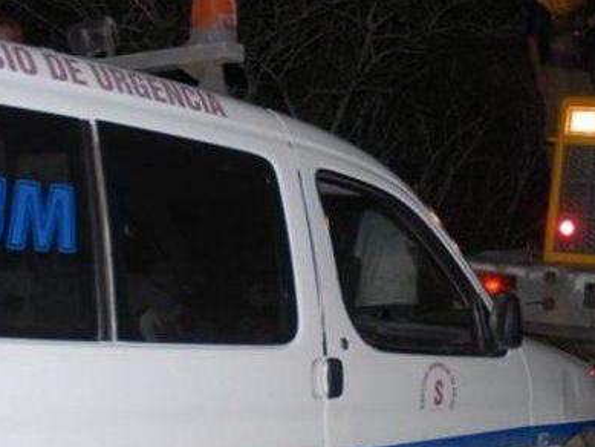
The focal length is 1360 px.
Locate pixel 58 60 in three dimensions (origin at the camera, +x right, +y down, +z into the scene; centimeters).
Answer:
(-67, -45, 390)

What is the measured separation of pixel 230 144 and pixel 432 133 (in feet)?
41.2

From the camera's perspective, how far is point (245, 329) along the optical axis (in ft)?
13.8

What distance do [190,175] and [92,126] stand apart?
0.40 meters

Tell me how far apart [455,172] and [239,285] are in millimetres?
12364

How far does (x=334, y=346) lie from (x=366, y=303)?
402 millimetres

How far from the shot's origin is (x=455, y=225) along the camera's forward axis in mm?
16496

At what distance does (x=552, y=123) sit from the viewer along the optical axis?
450 inches

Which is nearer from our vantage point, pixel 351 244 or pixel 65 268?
pixel 65 268

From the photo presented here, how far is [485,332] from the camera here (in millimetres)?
5208

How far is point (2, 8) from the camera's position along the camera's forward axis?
40.6 ft

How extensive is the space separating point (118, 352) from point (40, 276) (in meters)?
0.31

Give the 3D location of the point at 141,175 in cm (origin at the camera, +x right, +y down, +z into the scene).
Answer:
(-45, -14, 401)

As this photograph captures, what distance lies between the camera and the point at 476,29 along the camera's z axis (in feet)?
45.5

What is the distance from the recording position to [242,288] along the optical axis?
168 inches

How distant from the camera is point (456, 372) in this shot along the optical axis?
5.02m

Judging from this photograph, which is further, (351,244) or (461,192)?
(461,192)

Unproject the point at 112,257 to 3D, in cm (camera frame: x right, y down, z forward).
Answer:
(-52, 10, 386)

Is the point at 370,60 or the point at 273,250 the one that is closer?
the point at 273,250

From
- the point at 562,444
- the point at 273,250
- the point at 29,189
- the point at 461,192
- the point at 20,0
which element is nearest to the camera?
the point at 29,189

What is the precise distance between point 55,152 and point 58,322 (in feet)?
1.53

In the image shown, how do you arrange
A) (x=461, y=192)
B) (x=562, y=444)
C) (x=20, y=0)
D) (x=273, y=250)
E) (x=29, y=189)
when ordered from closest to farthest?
(x=29, y=189) < (x=273, y=250) < (x=562, y=444) < (x=20, y=0) < (x=461, y=192)

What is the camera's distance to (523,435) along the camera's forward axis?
213 inches
